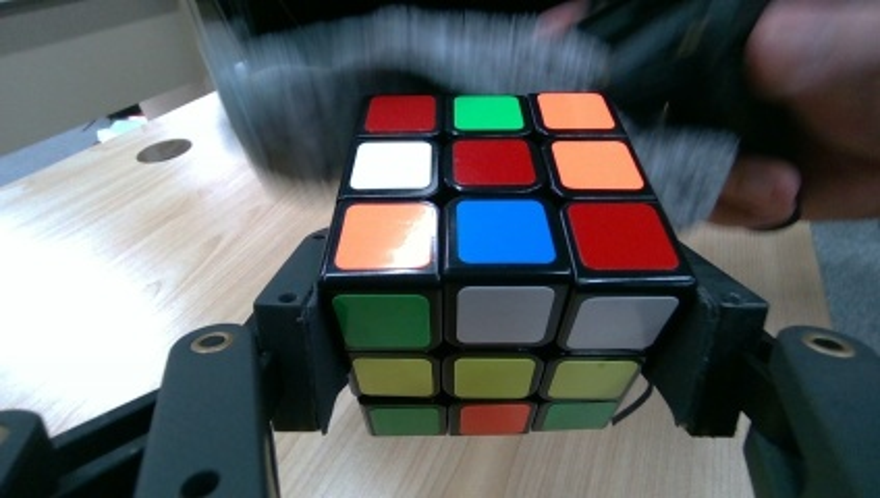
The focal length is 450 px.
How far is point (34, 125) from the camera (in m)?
1.295
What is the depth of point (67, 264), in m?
0.295
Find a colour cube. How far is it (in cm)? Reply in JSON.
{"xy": [509, 285], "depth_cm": 7.6}
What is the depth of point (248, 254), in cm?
29.1
